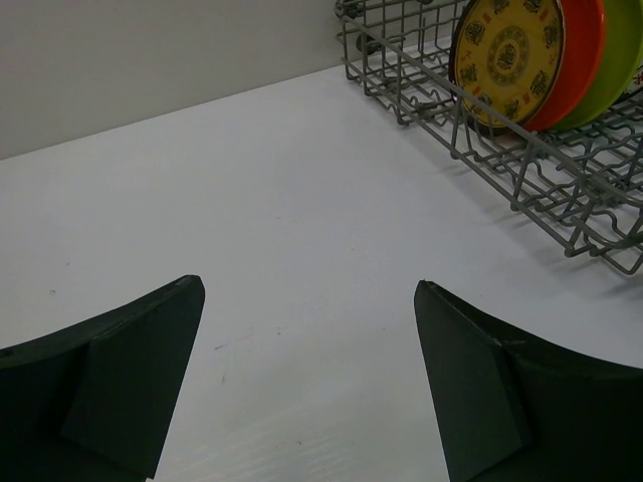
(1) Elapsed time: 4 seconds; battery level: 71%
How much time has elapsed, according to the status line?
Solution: The elapsed time is 4 seconds.
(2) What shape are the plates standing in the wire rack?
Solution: The plates are round.
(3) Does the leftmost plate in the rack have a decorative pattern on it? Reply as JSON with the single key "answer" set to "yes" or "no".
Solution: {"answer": "yes"}
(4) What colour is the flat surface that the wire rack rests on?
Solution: The surface is white.
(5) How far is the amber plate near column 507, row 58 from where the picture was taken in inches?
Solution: 15.6 inches.
